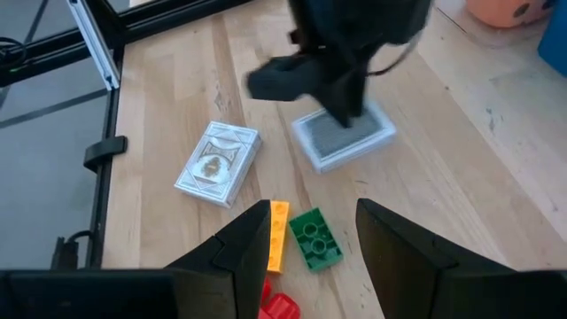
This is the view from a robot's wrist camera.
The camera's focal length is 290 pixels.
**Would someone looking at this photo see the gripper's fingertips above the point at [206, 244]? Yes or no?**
yes

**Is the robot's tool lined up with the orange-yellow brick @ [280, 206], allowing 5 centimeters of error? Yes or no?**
no

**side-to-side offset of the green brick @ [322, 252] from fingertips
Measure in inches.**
right: 0.8

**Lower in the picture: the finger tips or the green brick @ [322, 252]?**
the green brick @ [322, 252]

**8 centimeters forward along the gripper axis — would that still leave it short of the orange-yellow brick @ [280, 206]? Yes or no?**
yes

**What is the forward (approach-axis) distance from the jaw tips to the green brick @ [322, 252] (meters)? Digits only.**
0.102

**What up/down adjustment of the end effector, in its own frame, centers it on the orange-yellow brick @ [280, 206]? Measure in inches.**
down: 3.1

